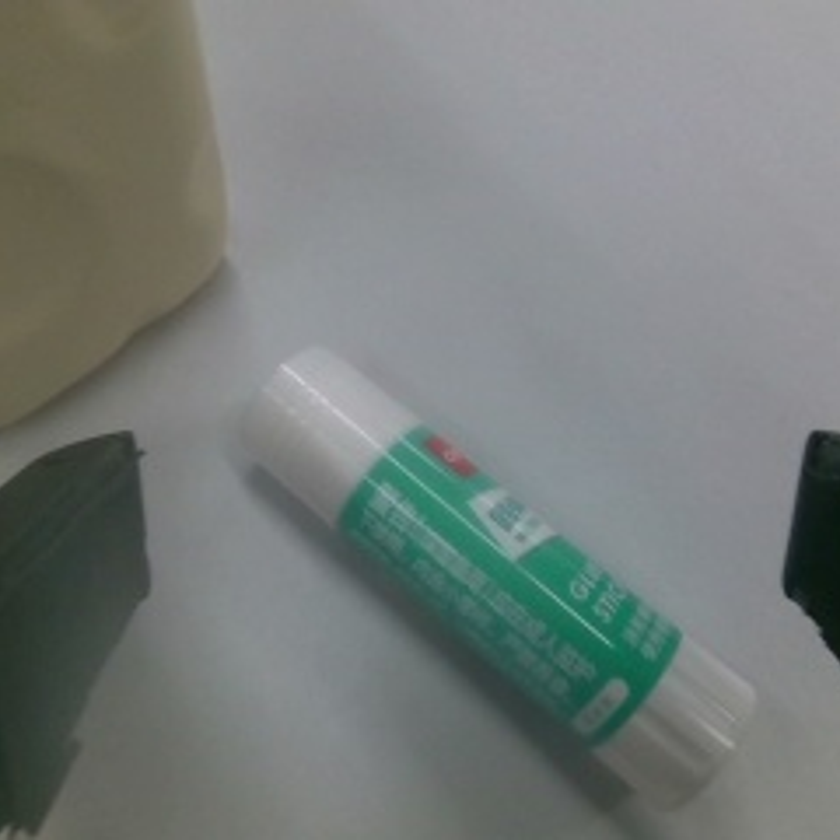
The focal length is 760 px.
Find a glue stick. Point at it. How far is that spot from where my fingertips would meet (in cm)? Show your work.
Where the fingertips would meet: at (458, 463), depth ≈ 11.2 cm
Glue stick: at (596, 656), depth ≈ 11.7 cm
Forward = object depth - fingertip depth = 11.7 - 11.2 = 0.5 cm
Right of the fingertips ≈ 2.2 cm
Down from the fingertips ≈ 3.0 cm
Straight-line distance = √(forward² + right² + down²) = √(0.5² + 2.2² + 3.0²) = 3.8 cm
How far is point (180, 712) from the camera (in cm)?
13.3
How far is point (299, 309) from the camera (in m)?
0.172
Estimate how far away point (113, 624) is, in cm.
8.8
